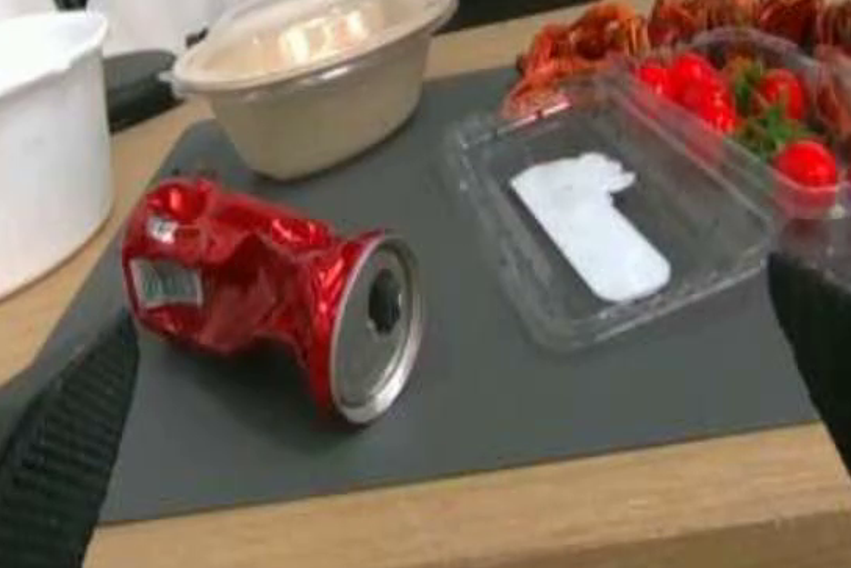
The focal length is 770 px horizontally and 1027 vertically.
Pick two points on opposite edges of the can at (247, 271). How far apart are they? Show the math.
Physical size: about 13.1 cm
Edges: (130, 216), (418, 351)
Size in pixels = sqrt((418 - 130)^2 + (351 - 216)^2) = 318 px
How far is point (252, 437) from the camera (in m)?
0.279
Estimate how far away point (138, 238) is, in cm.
31.9
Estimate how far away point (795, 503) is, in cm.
21.1
